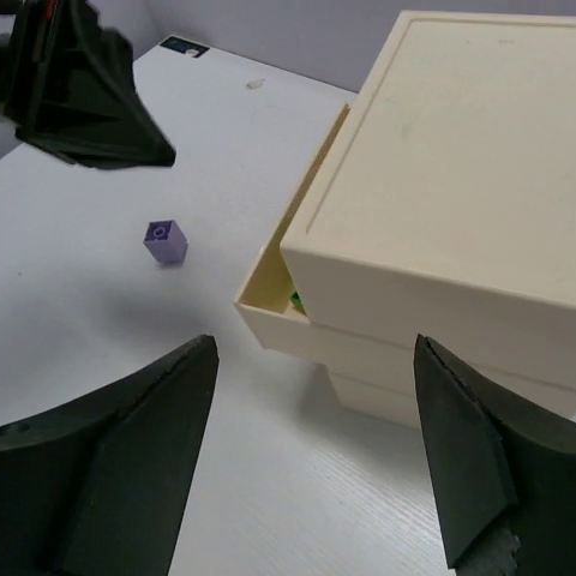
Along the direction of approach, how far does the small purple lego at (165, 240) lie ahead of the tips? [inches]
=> 11.8 in.
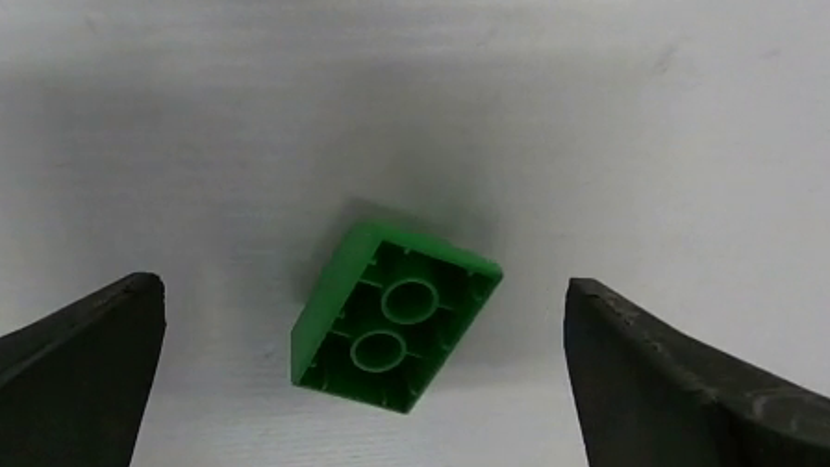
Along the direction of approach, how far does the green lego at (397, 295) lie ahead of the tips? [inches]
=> 0.3 in.
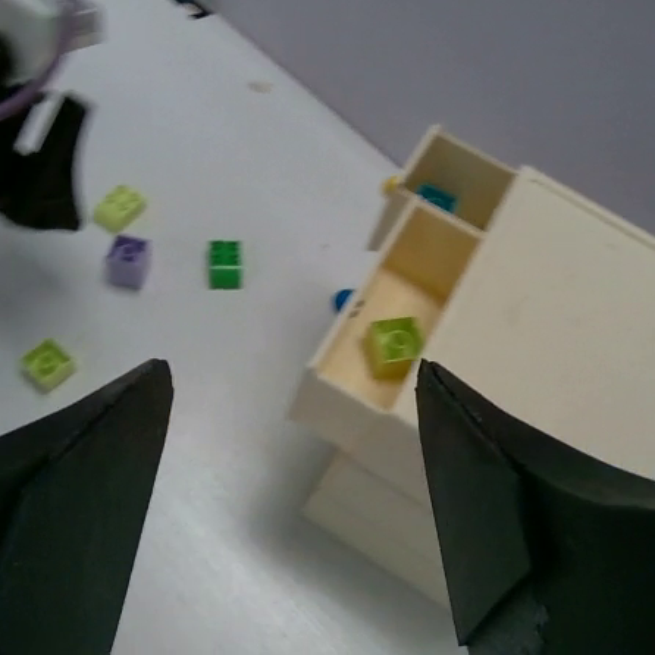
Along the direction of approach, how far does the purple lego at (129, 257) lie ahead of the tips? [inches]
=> 11.6 in.
